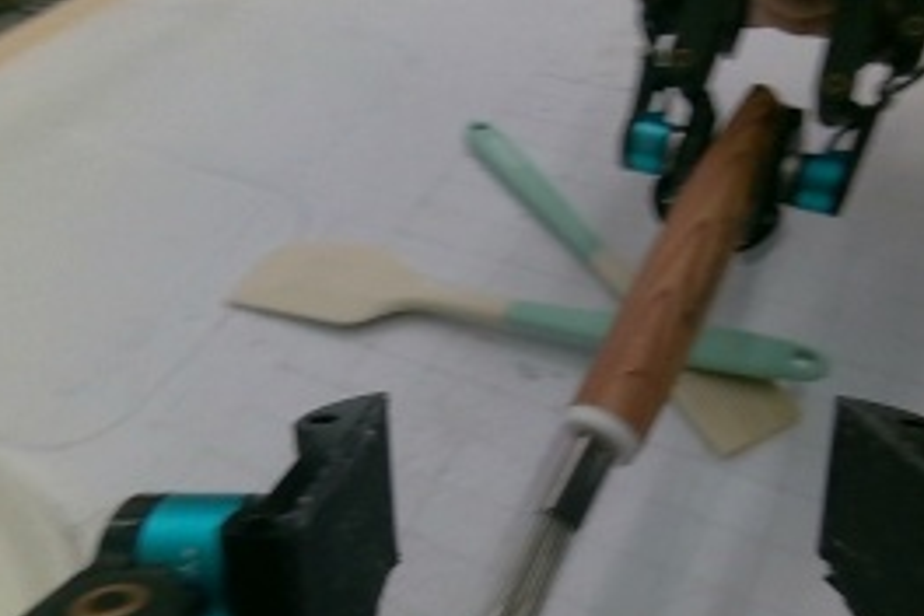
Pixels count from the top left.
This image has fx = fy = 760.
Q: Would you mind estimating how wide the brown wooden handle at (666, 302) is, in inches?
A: 0.6
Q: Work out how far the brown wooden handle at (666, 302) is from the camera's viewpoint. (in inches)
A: 6.9
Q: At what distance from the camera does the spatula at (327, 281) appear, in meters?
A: 0.278
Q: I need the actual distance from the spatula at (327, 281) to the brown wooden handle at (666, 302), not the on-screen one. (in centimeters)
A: 15.0
